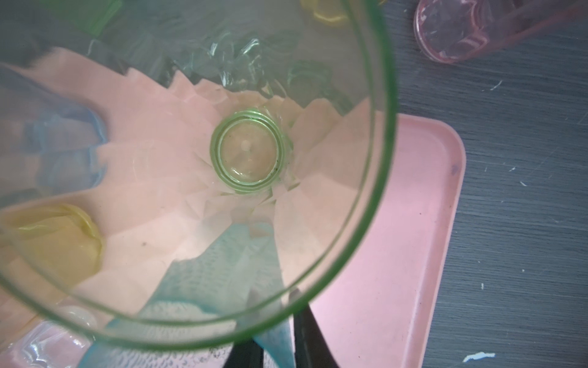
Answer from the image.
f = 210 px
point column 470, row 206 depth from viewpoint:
0.19 m
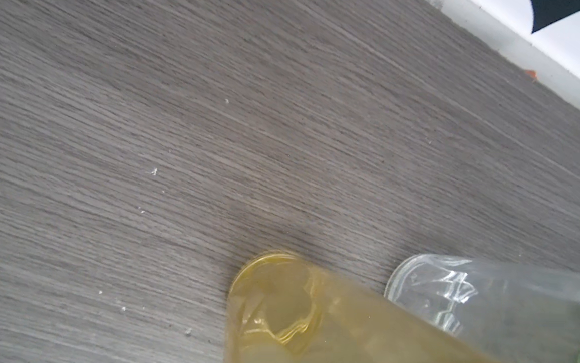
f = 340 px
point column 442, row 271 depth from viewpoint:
0.24 m
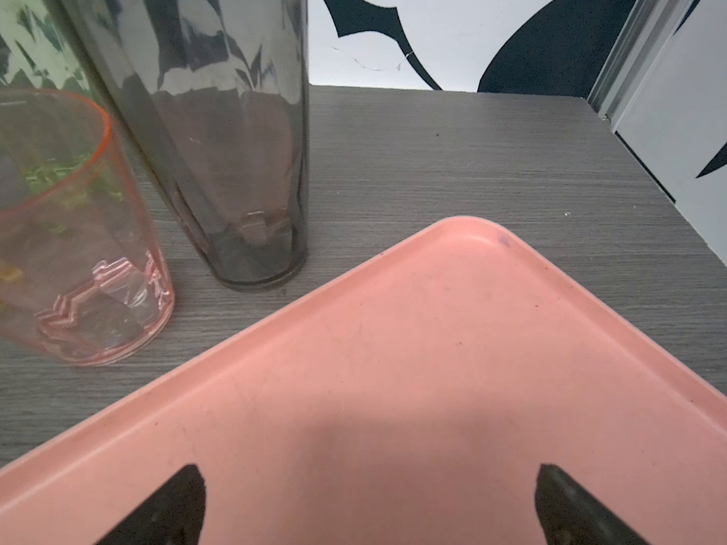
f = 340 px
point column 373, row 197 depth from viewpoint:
0.26 m
